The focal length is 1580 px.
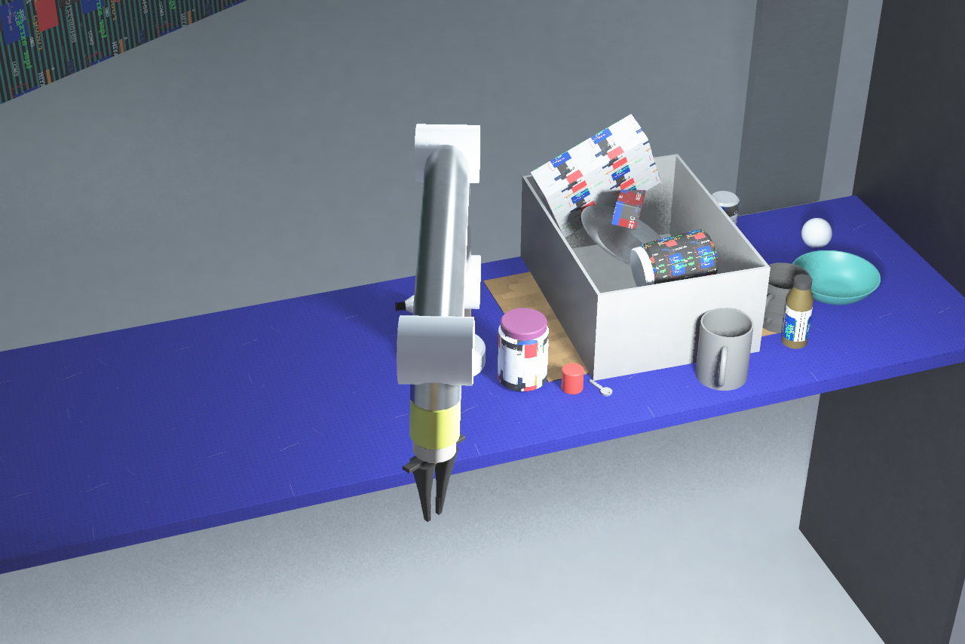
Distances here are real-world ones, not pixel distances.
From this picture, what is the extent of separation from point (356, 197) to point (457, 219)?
8.903 feet

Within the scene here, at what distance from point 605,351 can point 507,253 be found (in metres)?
2.042

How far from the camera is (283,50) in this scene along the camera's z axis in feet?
18.812

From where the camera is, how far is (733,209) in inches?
111.55

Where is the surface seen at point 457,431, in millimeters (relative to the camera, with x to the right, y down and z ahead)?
(-32, 143, 2060)

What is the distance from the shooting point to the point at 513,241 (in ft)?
15.298

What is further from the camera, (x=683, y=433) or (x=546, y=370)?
(x=683, y=433)

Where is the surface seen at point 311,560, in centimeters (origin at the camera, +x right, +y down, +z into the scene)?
(-38.4, 53.6, 354.8)

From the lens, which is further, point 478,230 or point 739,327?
point 478,230

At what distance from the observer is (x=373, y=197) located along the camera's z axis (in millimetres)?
4868

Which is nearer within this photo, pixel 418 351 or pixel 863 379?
pixel 418 351

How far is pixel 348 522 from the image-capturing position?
3.651 metres

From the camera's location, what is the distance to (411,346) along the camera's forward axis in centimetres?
196.6

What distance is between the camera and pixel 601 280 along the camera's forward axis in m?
2.861

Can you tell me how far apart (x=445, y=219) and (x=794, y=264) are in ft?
2.974

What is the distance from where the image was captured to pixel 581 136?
5205 millimetres

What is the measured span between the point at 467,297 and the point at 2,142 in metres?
3.092
